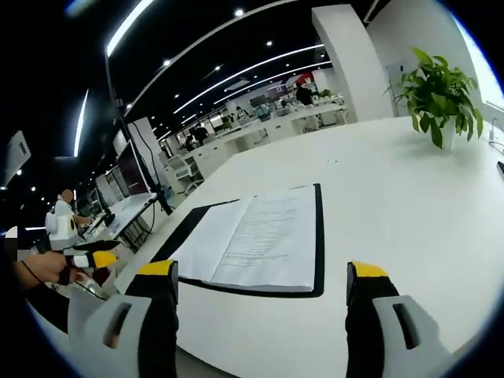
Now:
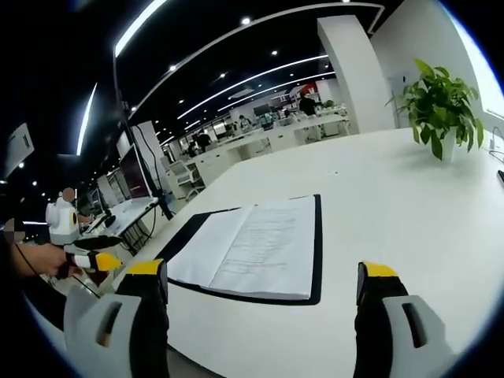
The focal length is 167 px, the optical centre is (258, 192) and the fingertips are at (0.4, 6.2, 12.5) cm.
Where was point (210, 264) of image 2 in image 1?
[211, 258]
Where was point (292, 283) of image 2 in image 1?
[294, 275]
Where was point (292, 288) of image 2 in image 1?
[295, 280]
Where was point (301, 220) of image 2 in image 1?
[301, 210]
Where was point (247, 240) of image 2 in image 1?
[248, 232]
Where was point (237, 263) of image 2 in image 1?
[238, 256]
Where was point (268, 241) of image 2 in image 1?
[270, 232]
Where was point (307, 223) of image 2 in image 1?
[308, 213]
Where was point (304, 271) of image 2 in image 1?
[306, 262]
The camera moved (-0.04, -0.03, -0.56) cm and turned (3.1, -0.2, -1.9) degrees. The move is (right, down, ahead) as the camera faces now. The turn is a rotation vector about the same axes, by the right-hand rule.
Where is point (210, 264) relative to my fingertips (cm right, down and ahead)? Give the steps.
Same point in image 1: (211, 258)
Lens distortion: small
Without the rotation = (211, 258) rotated by (-3.1, 0.2, 1.9) degrees = (208, 267)
Shift in y = 267 - 264 = 3 px, too small to triangulate
Depth ≈ 33.7 cm
Right of the camera ≈ -10.7 cm
Down from the camera ≈ 16.0 cm
Offset = (right, down, depth) - fingertips = (-10.7, 16.0, 33.7) - (0.4, 6.2, 12.5) = (-11.1, 9.8, 21.2) cm
Between the fingers? no
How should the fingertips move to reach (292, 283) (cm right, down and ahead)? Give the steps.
Same point in image 1: (294, 275)
Lens distortion: too large to triangulate
Depth ≈ 22.6 cm
Right of the camera ≈ 5.3 cm
Down from the camera ≈ 14.1 cm
Offset = (right, down, depth) - fingertips = (5.3, 14.1, 22.6) - (0.4, 6.2, 12.5) = (4.9, 7.9, 10.1) cm
Between the fingers? no
